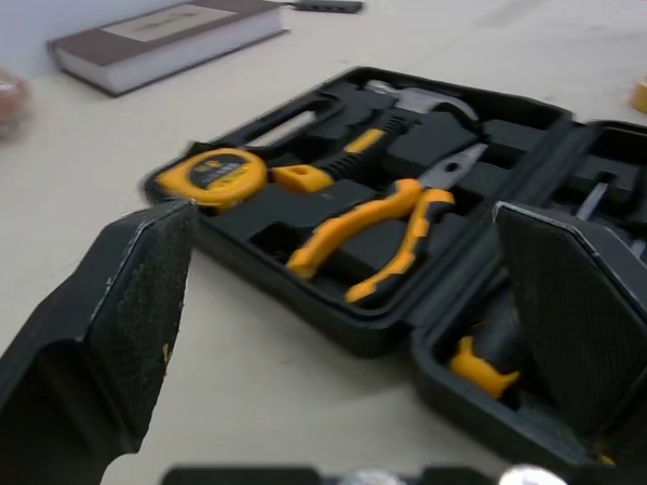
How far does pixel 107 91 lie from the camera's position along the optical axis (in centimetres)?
51.5

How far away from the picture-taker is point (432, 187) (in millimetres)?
249

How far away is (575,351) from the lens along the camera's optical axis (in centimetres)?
7.0

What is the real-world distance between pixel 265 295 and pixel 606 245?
18.5cm

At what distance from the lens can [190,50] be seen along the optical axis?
0.52 meters

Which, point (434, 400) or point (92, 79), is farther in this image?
point (92, 79)

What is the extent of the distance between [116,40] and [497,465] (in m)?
0.59

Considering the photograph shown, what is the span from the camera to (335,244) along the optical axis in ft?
0.73

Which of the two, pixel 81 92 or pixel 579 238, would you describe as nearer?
pixel 579 238

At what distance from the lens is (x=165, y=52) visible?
0.50m

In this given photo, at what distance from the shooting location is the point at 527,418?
0.15 meters

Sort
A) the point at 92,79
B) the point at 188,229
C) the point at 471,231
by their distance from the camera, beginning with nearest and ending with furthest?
the point at 188,229 → the point at 471,231 → the point at 92,79

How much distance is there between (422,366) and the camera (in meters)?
0.16

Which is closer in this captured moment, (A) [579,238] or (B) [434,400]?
(A) [579,238]

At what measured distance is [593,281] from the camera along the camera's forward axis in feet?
0.21

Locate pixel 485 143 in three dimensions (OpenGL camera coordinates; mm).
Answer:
(109, 67, -283)

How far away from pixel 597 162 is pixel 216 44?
469 mm

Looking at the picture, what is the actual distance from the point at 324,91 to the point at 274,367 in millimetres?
257

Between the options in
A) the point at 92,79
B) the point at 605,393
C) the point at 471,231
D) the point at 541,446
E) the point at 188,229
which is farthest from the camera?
the point at 92,79

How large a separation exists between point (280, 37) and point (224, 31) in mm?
107

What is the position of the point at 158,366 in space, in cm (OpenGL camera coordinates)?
(-3.0, -2.2, -7.6)

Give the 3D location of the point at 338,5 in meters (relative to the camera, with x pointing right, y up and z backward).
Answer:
(0.024, 0.385, -0.680)

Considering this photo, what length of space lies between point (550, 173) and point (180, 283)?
238 mm
